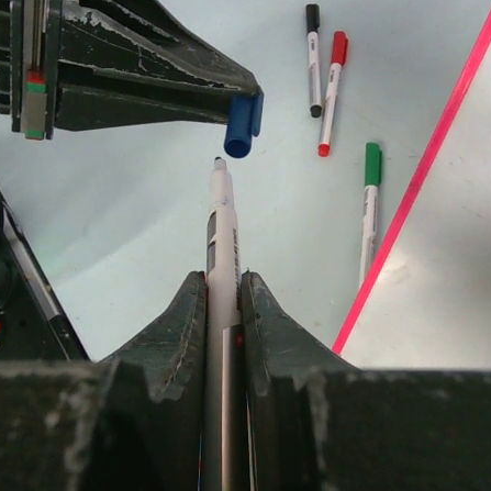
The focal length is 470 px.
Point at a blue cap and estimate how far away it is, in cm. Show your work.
Pixel: (245, 116)
Edges: (238, 157), (248, 96)
Apparent size = sqrt((248 - 238)**2 + (157 - 96)**2) = 62 px
Physical size ~ 2.8 cm
Distance from the camera = focal length * physical size / apparent size = 470 * 2.8 / 62 = 21.2 cm
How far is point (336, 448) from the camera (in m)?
0.034
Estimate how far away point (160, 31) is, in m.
0.200
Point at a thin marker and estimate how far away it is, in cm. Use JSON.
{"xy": [374, 153], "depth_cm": 39.0}
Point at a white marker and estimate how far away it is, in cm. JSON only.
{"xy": [225, 458], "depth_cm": 8.8}
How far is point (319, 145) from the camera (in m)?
0.411
